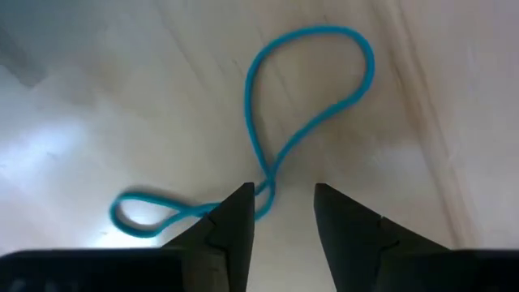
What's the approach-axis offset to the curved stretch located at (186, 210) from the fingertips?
10 millimetres
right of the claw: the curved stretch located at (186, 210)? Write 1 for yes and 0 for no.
0
